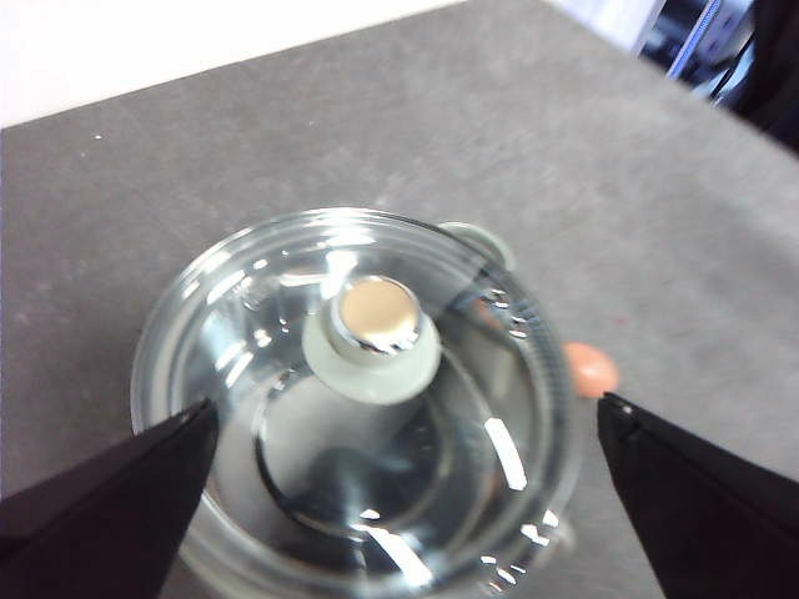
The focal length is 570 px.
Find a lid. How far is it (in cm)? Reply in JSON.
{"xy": [381, 371], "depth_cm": 27.3}
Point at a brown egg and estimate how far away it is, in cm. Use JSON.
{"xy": [594, 373], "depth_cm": 46.5}
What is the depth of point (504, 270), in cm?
37.8
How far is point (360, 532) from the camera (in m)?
0.370
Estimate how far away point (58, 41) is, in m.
0.546
